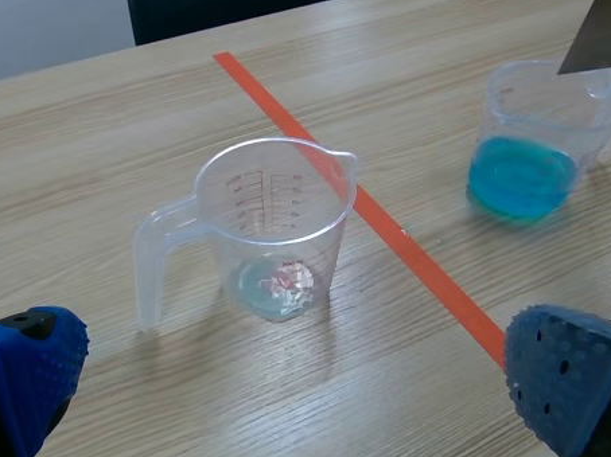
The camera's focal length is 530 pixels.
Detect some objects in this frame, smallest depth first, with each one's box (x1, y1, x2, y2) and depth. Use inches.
1. clear plastic measuring cup: [135, 137, 358, 329], 14.4 in
2. orange tape strip: [214, 52, 505, 368], 14.5 in

